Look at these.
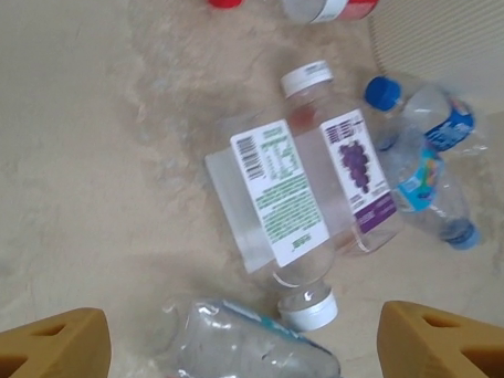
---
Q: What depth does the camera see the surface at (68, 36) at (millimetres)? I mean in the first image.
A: 270
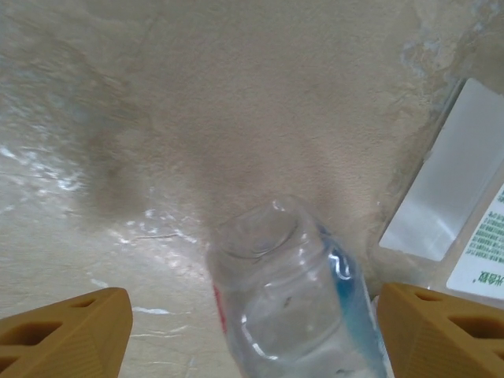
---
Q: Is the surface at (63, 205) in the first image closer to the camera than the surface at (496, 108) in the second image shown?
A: no
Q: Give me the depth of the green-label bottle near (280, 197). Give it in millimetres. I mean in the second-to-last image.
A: 298
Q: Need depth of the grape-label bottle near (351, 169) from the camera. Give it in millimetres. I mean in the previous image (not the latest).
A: 346
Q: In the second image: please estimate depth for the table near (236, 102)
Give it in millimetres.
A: 117
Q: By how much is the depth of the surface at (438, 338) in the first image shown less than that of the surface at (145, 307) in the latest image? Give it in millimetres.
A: 63
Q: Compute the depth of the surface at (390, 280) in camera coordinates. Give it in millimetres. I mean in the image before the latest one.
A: 412
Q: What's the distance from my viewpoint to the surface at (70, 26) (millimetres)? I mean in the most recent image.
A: 95
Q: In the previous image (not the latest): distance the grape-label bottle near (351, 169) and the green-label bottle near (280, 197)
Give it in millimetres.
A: 80
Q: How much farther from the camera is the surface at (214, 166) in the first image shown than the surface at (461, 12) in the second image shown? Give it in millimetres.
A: 183
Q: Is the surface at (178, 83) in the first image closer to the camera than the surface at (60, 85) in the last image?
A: no
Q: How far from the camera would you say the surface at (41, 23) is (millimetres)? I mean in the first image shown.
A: 260
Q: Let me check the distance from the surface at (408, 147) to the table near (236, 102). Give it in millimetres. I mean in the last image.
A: 89
